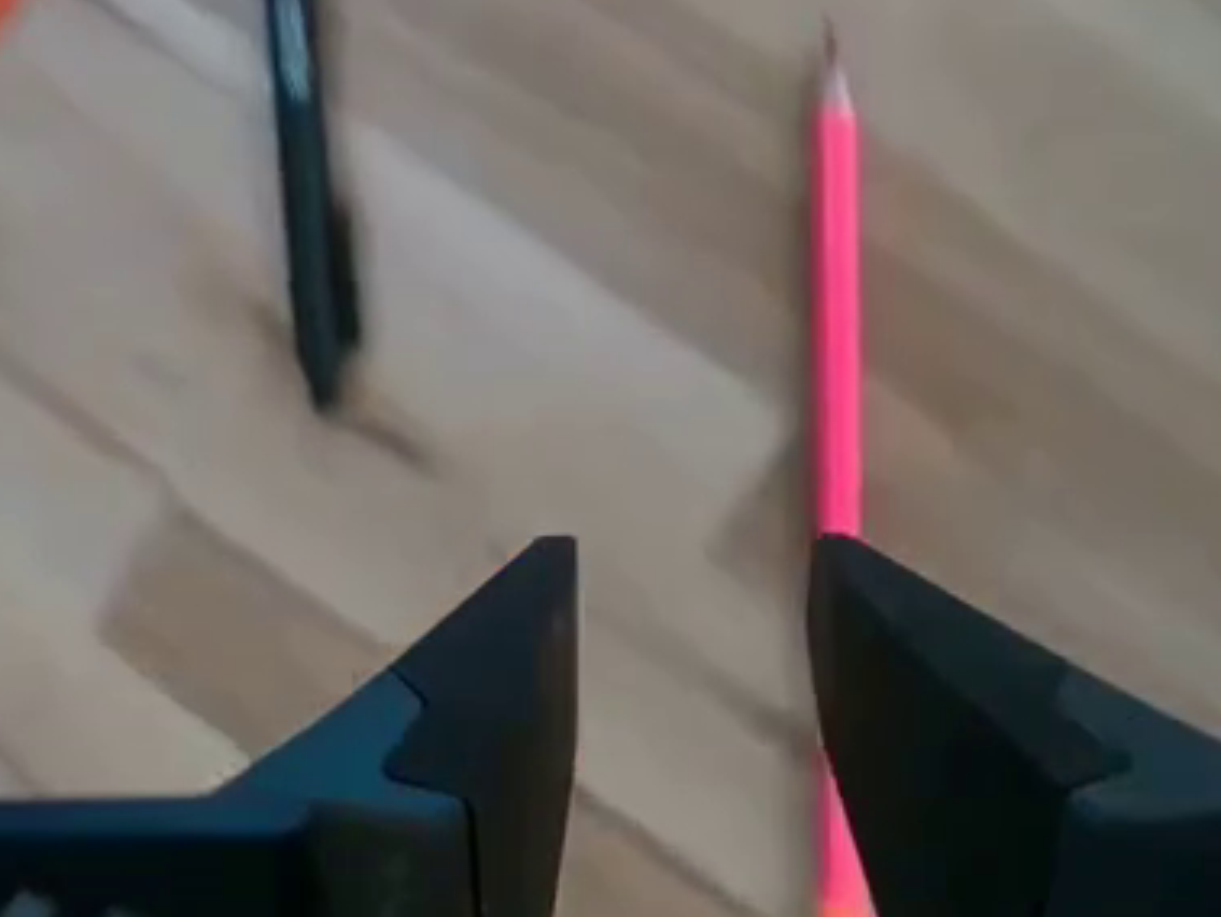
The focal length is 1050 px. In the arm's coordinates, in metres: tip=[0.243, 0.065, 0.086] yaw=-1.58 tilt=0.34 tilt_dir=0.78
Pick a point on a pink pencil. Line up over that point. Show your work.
Pink pencil: pixel (838, 301)
Where the gripper would land: (781, 435)
Offset right in the image: about 0.010 m
Offset up in the image: about 0.026 m
Image right, in the arm's axes = (cos(yaw), sin(yaw)) = (cos(-1.58), sin(-1.58)) = (-0.009, -1.000)
Image up, in the arm's axes = (-sin(yaw), cos(yaw)) = (1.000, -0.009)
Move = offset right * image right + offset up * image up = 0.010 * (-0.009, -1.000) + 0.026 * (1.000, -0.009) = (0.026, -0.010) m
Goal = tip + move = (0.243, 0.065) + (0.026, -0.010) = (0.269, 0.055) m
Distance to move = sqrt(0.026^2 + (-0.010)^2) = 0.028 m
Lined up before the move (within 0.02 m)? 0.028 >= 0.02, so no
